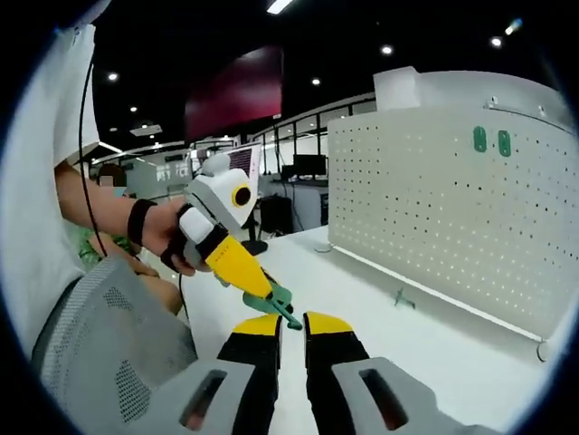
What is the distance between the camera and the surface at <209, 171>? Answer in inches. 8.3 in
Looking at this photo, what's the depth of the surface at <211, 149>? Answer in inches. 197.6 in
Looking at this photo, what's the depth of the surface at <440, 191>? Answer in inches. 10.8 in
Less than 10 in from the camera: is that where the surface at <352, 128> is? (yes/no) no
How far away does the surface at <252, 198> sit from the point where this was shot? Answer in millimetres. 230 mm
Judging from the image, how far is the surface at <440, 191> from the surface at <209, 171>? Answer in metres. 0.379 m
